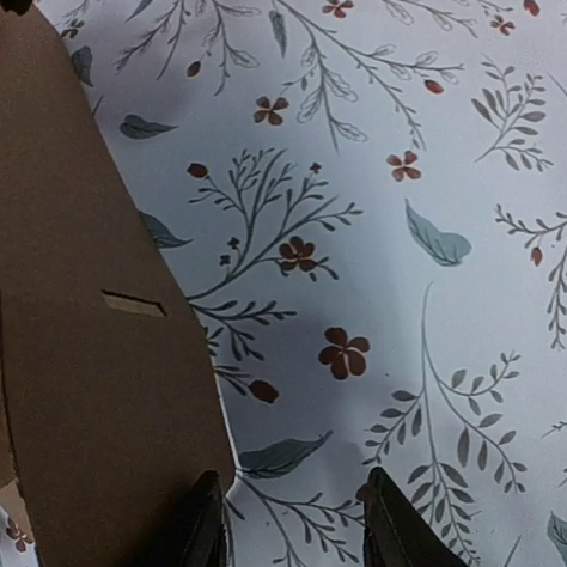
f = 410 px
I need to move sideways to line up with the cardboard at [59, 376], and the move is 4 centimetres to the left.
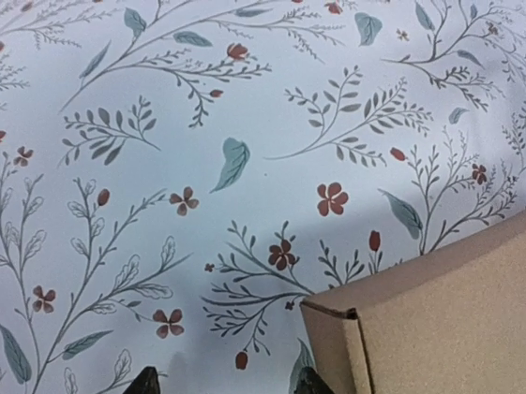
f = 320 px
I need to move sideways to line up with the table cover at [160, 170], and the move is 3 centimetres to the left.
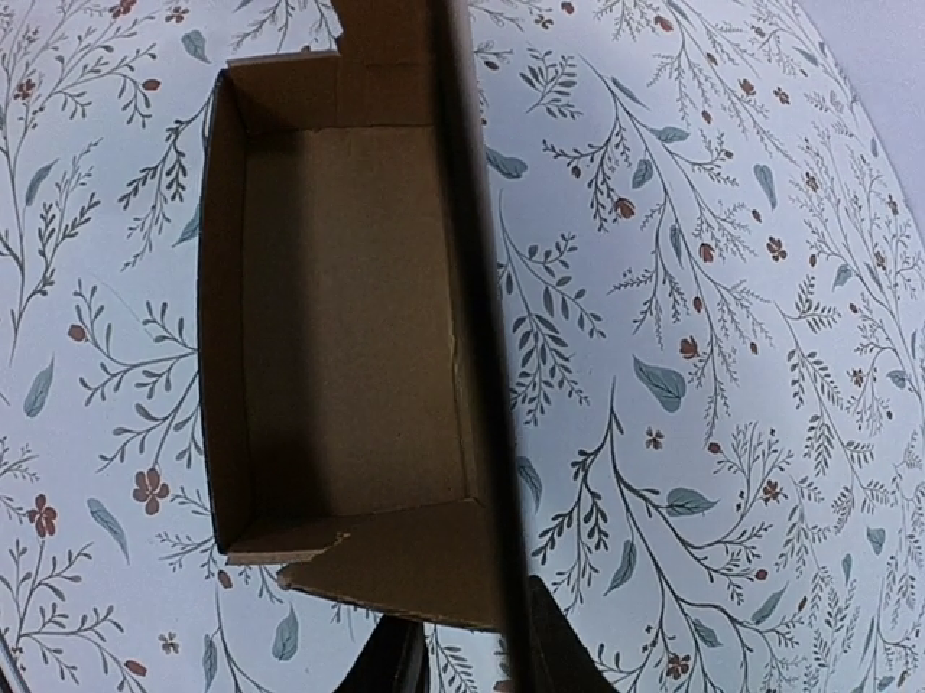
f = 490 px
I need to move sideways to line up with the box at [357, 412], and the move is 4 centimetres to the left.
